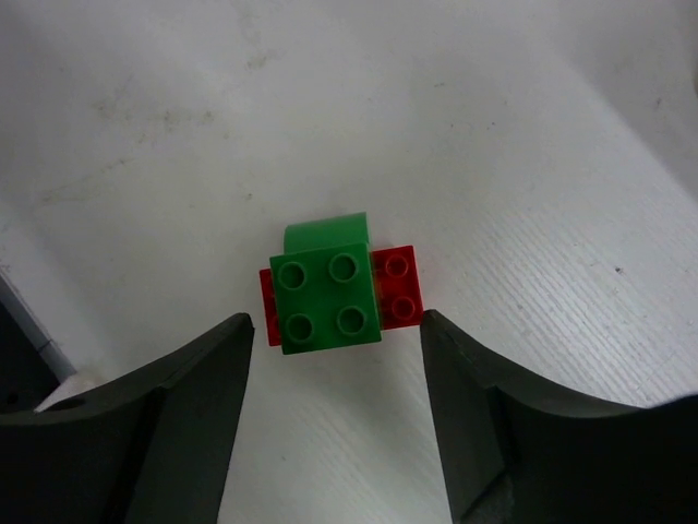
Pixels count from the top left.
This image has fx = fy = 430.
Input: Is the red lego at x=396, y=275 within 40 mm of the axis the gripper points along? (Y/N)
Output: Y
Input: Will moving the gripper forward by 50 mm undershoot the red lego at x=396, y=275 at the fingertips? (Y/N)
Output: N
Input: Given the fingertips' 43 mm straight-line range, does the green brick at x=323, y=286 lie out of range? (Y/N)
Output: N
